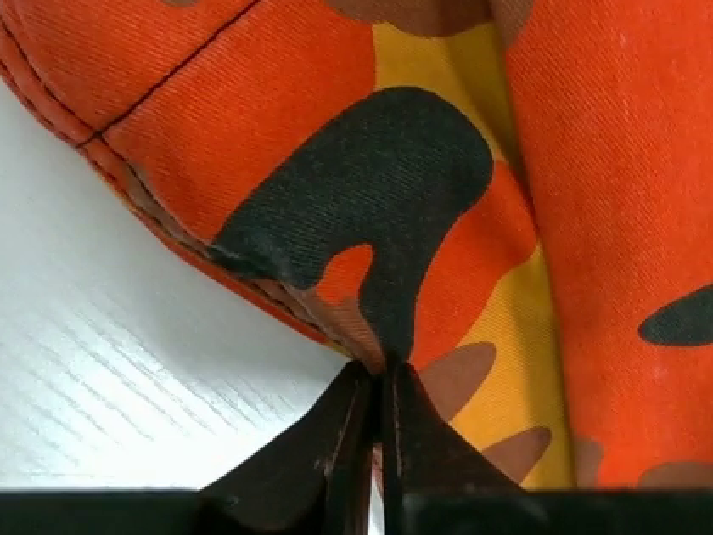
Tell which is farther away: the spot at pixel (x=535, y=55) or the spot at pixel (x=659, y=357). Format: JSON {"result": "spot at pixel (x=659, y=357)"}
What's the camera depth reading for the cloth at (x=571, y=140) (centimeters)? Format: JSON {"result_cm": 12.3}
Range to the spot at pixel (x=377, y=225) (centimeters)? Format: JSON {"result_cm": 12.8}
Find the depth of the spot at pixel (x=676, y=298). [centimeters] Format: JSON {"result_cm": 13.5}
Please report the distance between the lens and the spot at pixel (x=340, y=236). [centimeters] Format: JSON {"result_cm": 12.6}
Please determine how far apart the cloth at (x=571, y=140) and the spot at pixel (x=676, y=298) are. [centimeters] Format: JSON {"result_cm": 4.2}
